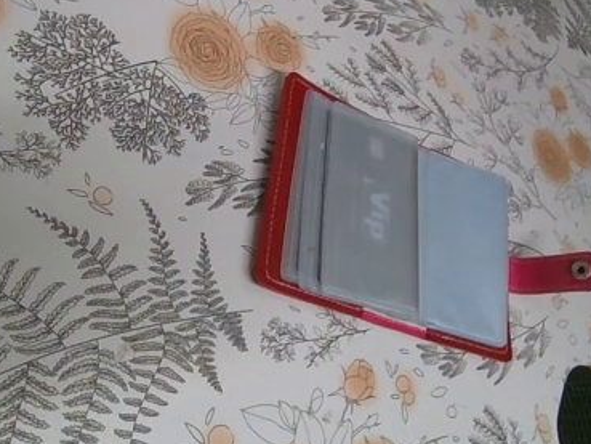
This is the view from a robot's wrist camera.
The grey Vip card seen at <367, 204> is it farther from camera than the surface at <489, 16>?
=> nope
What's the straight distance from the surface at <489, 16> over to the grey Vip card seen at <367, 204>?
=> I get 21.9 centimetres.
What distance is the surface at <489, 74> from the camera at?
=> Somewhere near 41.4 centimetres.
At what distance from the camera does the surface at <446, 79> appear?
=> Around 38.4 centimetres.
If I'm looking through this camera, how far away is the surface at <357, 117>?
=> Close to 30.7 centimetres.
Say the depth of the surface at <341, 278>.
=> It's roughly 27.5 centimetres from the lens.
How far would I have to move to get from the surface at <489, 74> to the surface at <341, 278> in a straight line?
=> Best guess: 21.3 centimetres.
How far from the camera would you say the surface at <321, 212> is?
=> Depth: 28.1 centimetres.
